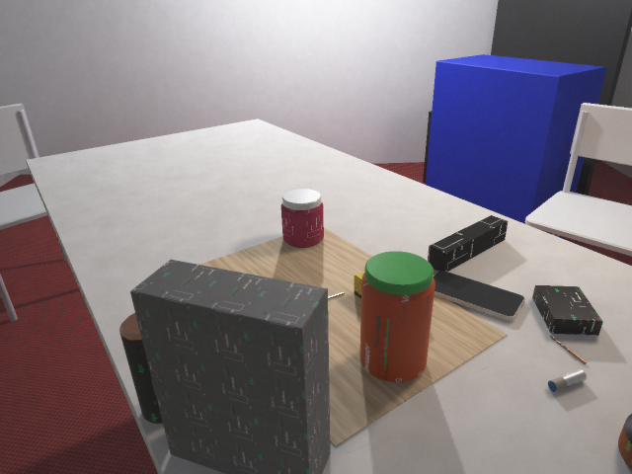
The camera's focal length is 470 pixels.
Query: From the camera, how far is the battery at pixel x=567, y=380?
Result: Approx. 0.59 metres
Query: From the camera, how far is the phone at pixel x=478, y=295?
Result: Approx. 0.76 metres
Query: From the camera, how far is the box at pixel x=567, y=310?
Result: Approx. 0.69 metres
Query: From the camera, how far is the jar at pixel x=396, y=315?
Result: Approx. 0.55 metres
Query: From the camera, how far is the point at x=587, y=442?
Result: Approx. 0.52 metres
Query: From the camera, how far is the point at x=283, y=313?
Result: Approx. 0.39 metres
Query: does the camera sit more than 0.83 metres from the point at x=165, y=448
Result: No
